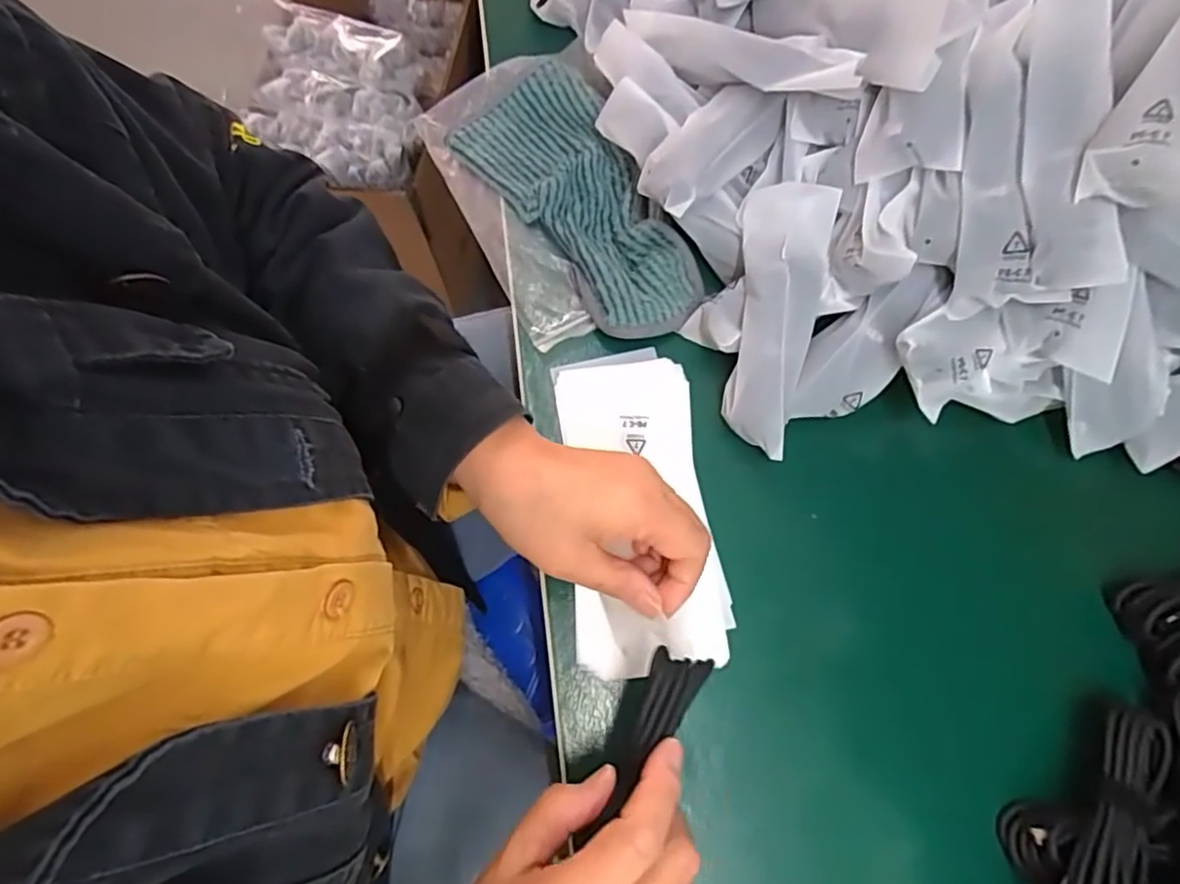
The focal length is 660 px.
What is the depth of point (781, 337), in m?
0.367
